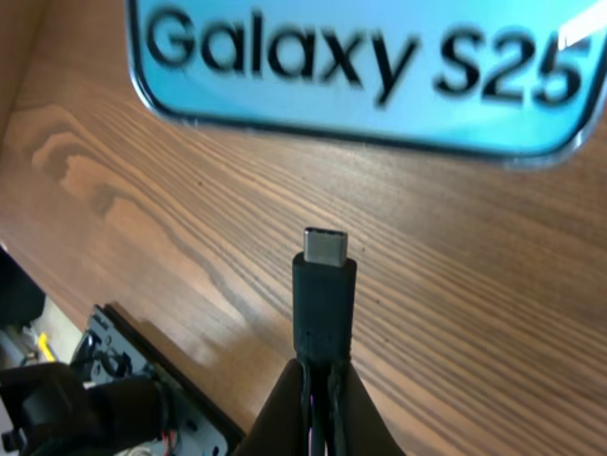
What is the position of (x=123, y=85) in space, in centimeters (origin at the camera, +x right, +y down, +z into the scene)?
(-23.1, -18.3, 53.4)

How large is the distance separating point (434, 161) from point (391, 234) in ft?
0.215

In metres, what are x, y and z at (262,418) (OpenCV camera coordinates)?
(-0.006, 0.030, 0.066)

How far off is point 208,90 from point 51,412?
33.5 cm

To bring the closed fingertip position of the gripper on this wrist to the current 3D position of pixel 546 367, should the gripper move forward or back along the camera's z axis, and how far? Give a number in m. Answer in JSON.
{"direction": "forward", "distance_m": 0.164}

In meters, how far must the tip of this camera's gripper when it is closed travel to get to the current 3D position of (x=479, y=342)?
0.227

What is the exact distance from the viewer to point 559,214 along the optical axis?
26.4 cm

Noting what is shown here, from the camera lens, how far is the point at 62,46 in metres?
0.625

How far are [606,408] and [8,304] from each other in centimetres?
244.8

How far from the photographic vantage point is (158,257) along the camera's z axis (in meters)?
0.465

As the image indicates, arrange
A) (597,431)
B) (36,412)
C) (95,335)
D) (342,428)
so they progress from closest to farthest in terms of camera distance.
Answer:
(342,428) < (597,431) < (36,412) < (95,335)

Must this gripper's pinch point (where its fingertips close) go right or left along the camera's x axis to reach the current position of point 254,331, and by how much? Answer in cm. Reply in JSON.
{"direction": "left", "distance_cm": 4.9}

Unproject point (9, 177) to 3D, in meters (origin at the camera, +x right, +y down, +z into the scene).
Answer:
(-0.470, -0.080, 0.671)

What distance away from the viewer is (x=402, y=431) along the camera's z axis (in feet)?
0.999

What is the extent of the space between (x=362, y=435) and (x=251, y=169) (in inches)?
14.31

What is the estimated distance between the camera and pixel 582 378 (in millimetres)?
249

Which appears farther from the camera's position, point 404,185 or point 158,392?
point 158,392

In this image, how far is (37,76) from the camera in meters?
0.657

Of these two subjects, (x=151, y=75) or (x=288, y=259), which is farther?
(x=288, y=259)

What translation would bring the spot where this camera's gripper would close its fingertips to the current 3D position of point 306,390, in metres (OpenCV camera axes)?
(-0.003, -0.004, -0.017)

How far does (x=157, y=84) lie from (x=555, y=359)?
11.35 inches

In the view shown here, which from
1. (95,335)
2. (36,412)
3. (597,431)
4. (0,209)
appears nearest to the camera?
(597,431)

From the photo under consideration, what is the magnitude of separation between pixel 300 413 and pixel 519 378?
0.839 feet

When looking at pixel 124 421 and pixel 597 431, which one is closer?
pixel 597 431

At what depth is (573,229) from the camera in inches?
10.19

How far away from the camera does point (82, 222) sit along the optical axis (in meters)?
0.550

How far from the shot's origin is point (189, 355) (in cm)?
42.7
